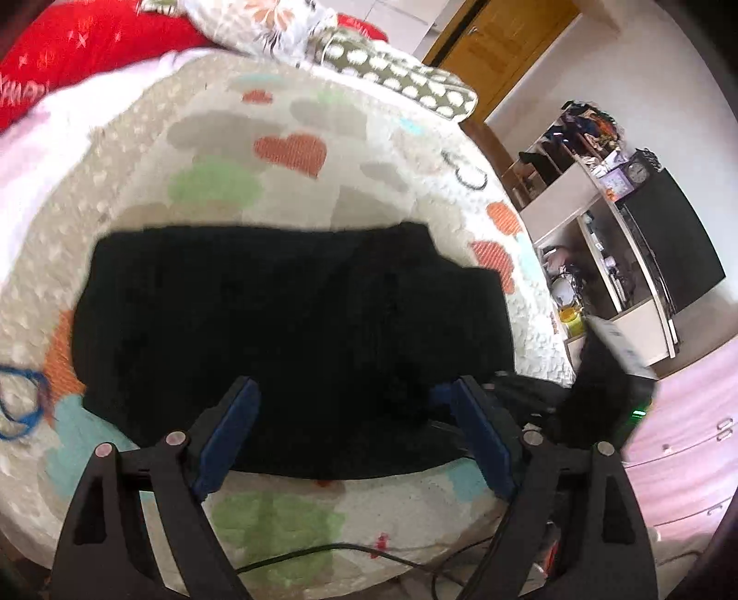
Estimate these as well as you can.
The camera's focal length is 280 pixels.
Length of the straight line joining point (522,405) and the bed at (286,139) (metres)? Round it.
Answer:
0.38 m.
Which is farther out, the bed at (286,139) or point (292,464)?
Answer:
The bed at (286,139).
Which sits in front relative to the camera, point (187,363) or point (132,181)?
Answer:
Point (187,363).
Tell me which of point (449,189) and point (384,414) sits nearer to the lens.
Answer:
Point (384,414).
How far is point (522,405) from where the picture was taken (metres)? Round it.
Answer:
0.19 m.
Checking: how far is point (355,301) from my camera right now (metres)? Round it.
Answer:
0.22 m.
